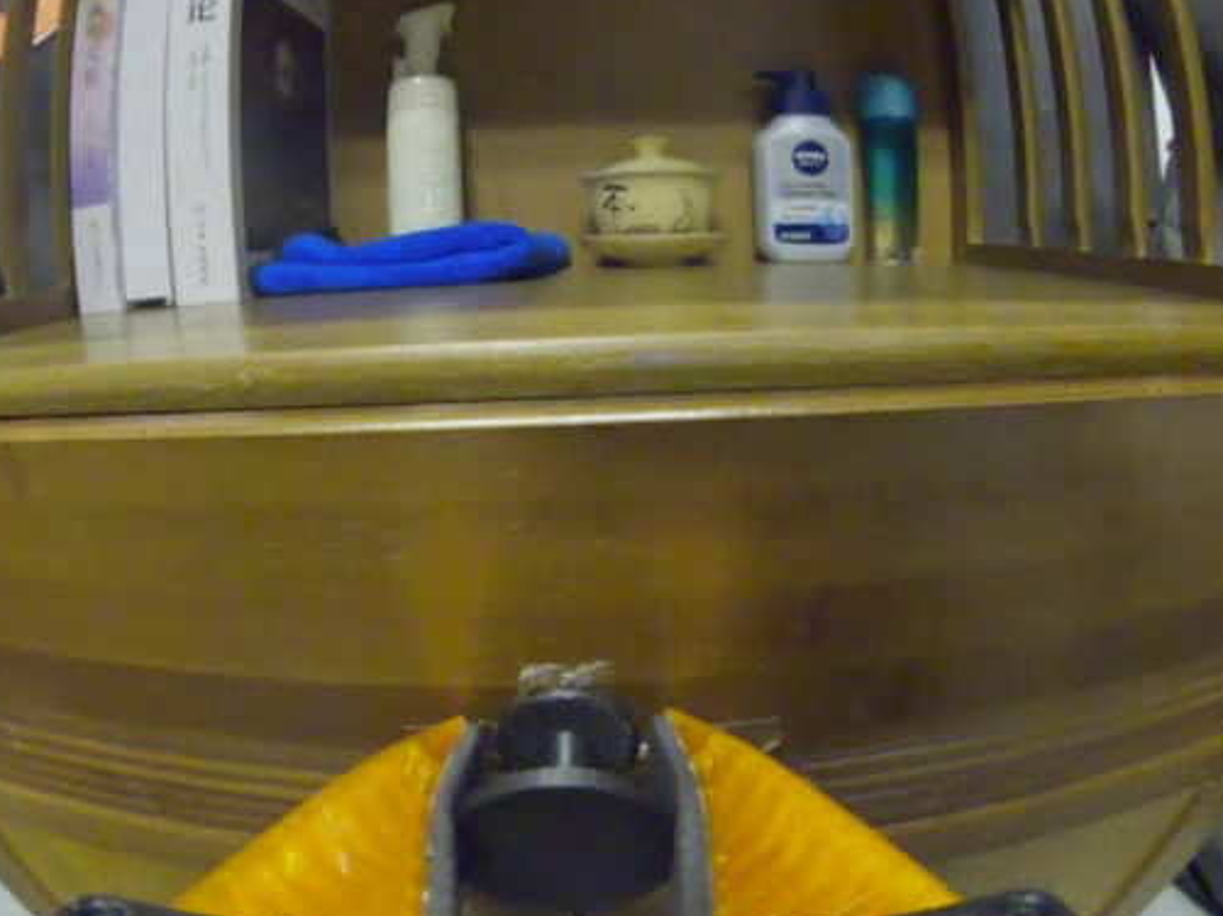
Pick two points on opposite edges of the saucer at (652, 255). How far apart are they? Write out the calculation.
True size ≈ 6.9 cm
Edges: (592, 249), (714, 247)
Apparent size = sqrt((714 - 592)^2 + (249 - 247)^2) = 122 px
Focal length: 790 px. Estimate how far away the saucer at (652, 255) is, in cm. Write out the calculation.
Depth = focal length * true size / apparent size = 790 * 6.9 / 122 = 44.7 cm
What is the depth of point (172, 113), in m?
0.325
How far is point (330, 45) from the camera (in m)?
0.459
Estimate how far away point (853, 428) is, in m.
0.151
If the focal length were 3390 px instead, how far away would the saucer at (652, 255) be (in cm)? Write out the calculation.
Depth = focal length * true size / apparent size = 3390 * 6.9 / 122 = 191.7 cm
